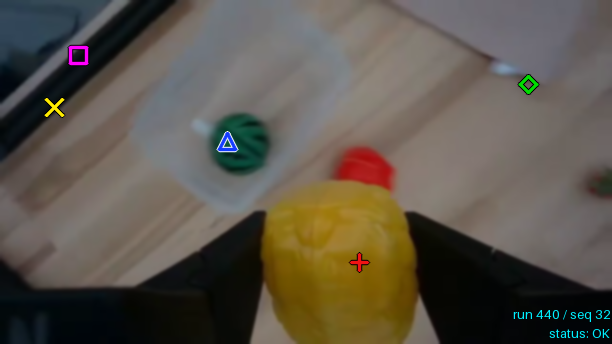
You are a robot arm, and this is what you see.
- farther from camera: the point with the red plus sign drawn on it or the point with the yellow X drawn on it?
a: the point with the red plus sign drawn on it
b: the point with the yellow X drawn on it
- b
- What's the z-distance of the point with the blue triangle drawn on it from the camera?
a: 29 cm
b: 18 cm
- a
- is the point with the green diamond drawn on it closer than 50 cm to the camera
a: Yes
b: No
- a
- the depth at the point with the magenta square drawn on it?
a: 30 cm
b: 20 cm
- a
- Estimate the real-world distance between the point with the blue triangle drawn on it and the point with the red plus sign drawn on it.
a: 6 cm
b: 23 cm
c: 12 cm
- b
